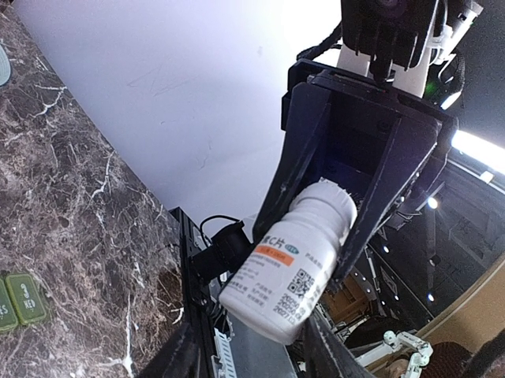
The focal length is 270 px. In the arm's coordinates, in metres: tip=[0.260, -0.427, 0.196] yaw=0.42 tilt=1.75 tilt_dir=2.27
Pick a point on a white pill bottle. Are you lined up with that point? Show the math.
White pill bottle: at (274, 291)
Going straight down, the gripper lands at: (252, 333)
Error right in the image ≈ -0.013 m, ignoring height (the point only appears right of the landing spot because of the viewpoint)
Error up in the image ≈ -0.005 m, ignoring height (the point only appears above the landing spot because of the viewpoint)
Image right, in the arm's axes = (cos(yaw), sin(yaw)) = (cos(0.42), sin(0.42)) = (0.913, 0.408)
Image up, in the arm's axes = (-sin(yaw), cos(yaw)) = (-0.408, 0.913)
Move = error right * image right + error up * image up = -0.013 * (0.913, 0.408) + (-0.005) * (-0.408, 0.913) = (-0.010, -0.010) m
New position = tip + move = (0.260, -0.427) + (-0.010, -0.010) = (0.250, -0.437) m
Distance to move = sqrt((-0.010)^2 + (-0.010)^2) = 0.014 m
Lined up (within 0.02 m)? 0.014 < 0.02, so yes
